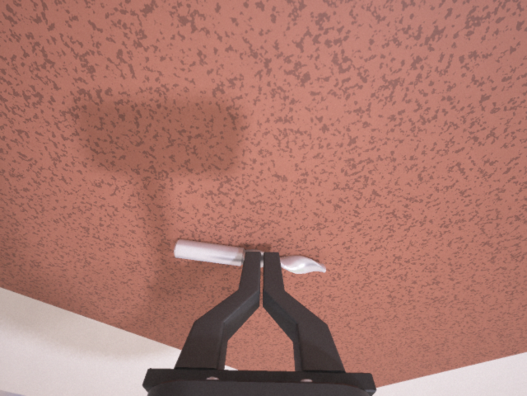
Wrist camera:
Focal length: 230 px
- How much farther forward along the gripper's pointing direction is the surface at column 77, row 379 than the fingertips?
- 1.0 inches
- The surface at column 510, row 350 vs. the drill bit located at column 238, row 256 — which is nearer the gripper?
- The drill bit located at column 238, row 256
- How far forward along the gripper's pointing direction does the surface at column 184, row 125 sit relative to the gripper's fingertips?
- 0.5 inches
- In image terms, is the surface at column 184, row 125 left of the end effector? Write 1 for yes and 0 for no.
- 1
